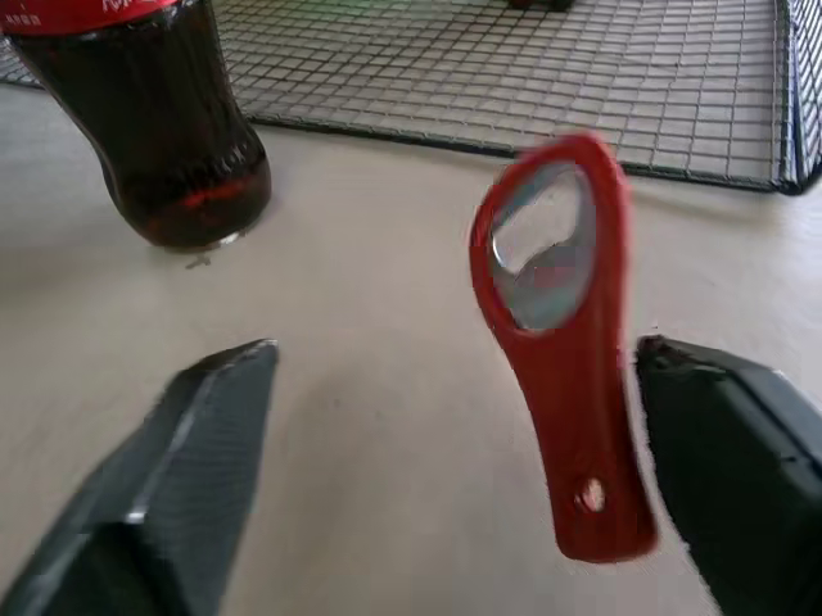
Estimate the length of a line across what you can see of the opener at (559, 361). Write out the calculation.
Real size ≈ 7.3 cm
Edge pixels: (541, 146), (576, 558)
Size in the image = √((576 - 541)² + (558 - 146)²) = 413 px
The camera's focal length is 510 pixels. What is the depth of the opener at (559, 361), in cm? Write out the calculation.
Depth = focal length · real size / size in the image = 510 · 7.3 / 413 = 9.0 cm
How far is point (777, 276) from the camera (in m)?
0.147
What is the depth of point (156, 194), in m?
0.171
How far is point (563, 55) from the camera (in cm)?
26.1
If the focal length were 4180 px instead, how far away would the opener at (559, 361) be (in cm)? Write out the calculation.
Depth = focal length · real size / size in the image = 4180 · 7.3 / 413 = 73.9 cm
